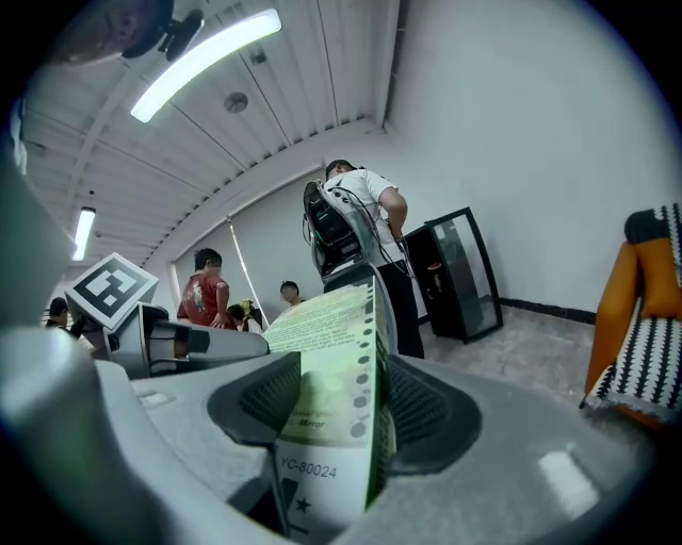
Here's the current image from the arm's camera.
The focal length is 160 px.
**Question:** The spot at (x=471, y=241) vs the spot at (x=426, y=349): is the first one farther from the camera?
**Answer:** No.

**Question:** Looking at this photo, what's the depth of the spot at (x=280, y=302)? No need to be exact. Answer in a sentence.
**Answer:** In camera coordinates, the spot at (x=280, y=302) has a depth of 7 ft.

**Question:** What depth does the camera see the spot at (x=472, y=346) at? No need to be exact. Answer in a sentence.
**Answer:** The distance between the lens and the spot at (x=472, y=346) is 3 ft.

**Question:** closer to camera: the spot at (x=268, y=144) or the spot at (x=468, y=193)? Answer in a sentence.
**Answer:** Of the spot at (x=268, y=144) and the spot at (x=468, y=193), the lower depth value goes to the spot at (x=468, y=193).

